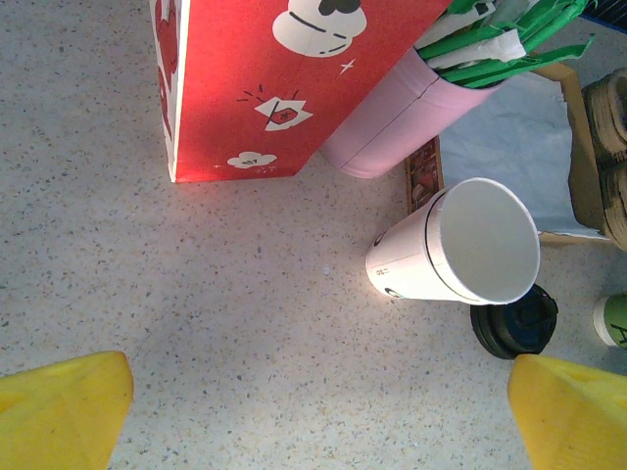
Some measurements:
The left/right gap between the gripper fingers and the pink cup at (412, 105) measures 2.5 inches right.
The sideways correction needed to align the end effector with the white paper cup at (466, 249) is 4.0 inches right.
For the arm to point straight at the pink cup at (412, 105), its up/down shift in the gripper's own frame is 1.3 inches up.
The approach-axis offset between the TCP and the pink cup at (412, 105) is 8.2 inches.
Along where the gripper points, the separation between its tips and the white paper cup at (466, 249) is 6.5 inches.
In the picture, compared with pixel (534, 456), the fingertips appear higher.
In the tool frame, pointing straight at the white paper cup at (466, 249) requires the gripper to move down.
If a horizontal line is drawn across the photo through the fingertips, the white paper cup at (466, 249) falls above it.
